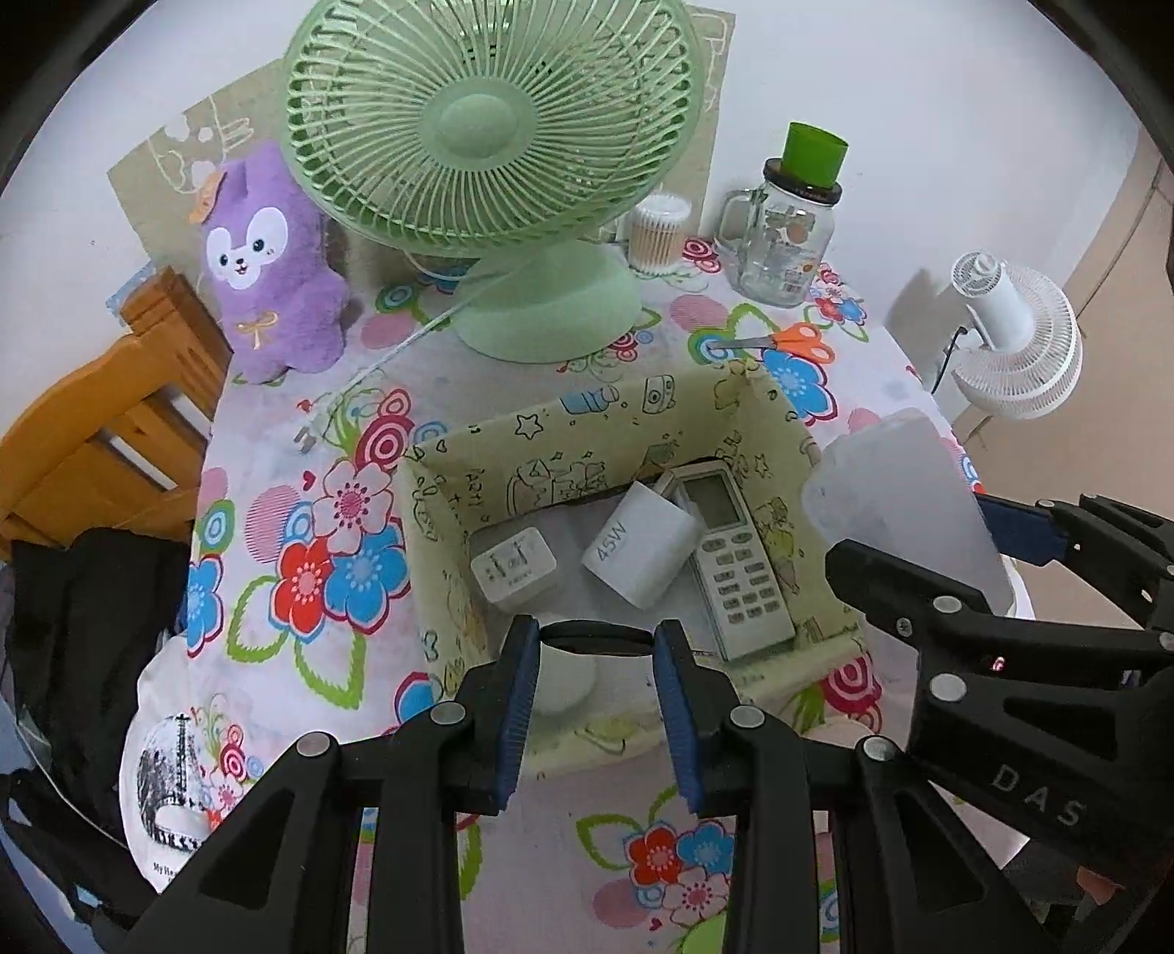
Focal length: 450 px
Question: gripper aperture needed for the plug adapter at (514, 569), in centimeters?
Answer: 4.0 cm

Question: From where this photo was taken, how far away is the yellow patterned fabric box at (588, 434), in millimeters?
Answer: 223 mm

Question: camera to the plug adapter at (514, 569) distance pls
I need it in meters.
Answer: 0.220 m

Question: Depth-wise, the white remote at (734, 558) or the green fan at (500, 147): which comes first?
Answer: the green fan

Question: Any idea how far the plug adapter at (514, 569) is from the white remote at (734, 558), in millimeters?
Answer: 124 mm

